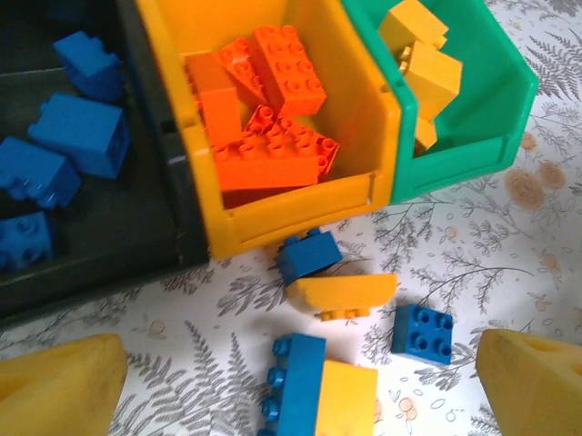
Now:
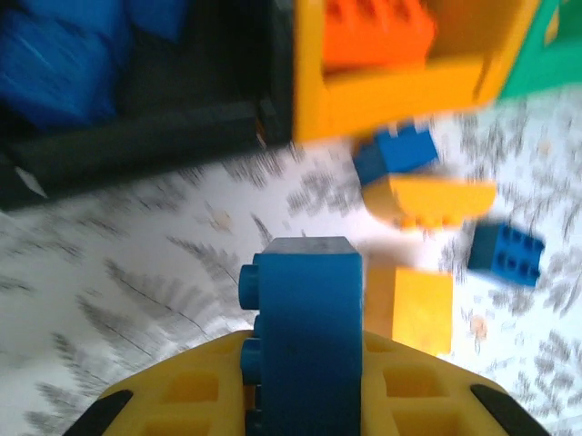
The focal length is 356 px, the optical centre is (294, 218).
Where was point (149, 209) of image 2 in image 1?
[91, 325]
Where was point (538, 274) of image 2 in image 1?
[451, 352]
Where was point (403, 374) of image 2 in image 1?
on the gripper
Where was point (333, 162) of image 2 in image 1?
[257, 265]
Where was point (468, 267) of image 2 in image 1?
[391, 349]
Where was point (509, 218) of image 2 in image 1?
[427, 297]
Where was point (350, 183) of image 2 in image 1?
[274, 281]
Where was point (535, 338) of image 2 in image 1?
[465, 414]
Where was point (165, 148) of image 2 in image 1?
[95, 278]
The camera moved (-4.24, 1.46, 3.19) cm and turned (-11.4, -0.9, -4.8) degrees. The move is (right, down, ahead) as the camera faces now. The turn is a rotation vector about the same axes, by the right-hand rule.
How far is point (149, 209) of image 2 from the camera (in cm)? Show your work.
In image 1: (91, 325)
Lens distortion: small
Corrected for the turn = (91, 325) rotated by (11.4, 0.9, 4.8) degrees = (100, 235)
Shift in x = 100 - 149 = -49 px
Pixels from centre = 100 - 294 = -194 px
Depth = (focal length * move right - pixels from centre * move ahead) / shift = (356 * (-4.24) - (-194) * 3.19) / (-49) = (-1509.44 - (-618.86)) / (-49) = -890.58 / (-49) = 18.2 cm
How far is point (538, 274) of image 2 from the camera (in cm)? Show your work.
In image 1: (451, 352)
Lens distortion: small
Corrected for the turn = (451, 352) rotated by (11.4, 0.9, 4.8) degrees = (440, 289)
Shift in x = 440 - 538 = -98 px
Pixels from centre = 440 - 294 = 146 px
Depth = (focal length * move right - pixels from centre * move ahead) / shift = (356 * (-4.24) - 146 * 3.19) / (-98) = (-1509.44 - 465.74) / (-98) = -1975.18 / (-98) = 20.2 cm
